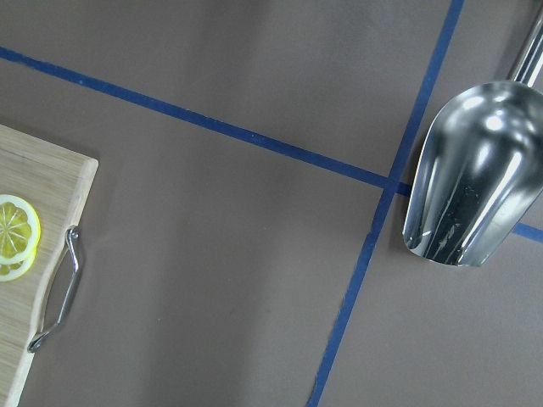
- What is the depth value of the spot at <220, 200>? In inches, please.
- 13.5 in
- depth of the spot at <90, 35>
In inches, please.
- 13.7 in
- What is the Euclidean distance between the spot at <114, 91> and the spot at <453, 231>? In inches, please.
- 12.2 in
